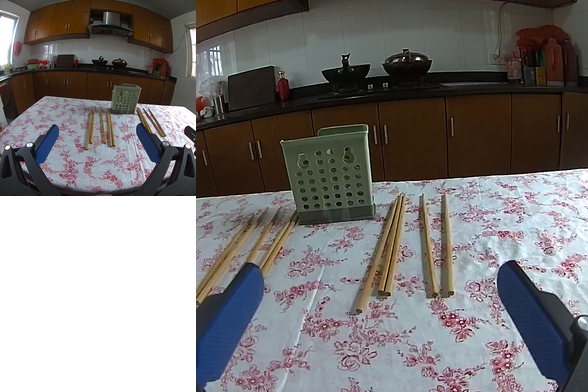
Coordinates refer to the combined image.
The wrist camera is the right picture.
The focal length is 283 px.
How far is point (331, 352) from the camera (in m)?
0.219
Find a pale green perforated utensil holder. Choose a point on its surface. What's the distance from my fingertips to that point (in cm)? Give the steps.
Where the fingertips would meet: pixel (384, 265), depth ~ 12.9 cm
Pale green perforated utensil holder: pixel (332, 175), depth ~ 42.3 cm
Forward = object depth - fingertip depth = 42.3 - 12.9 = 29.4 cm
Right of the fingertips ~ -7.5 cm
Down from the fingertips ~ -5.5 cm
Distance = sqrt(forward**2 + right**2 + down**2) = sqrt(29.4**2 + (-7.5)**2 + (-5.5)**2) = 30.8 cm
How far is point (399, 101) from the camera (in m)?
1.501
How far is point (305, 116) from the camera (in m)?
1.519
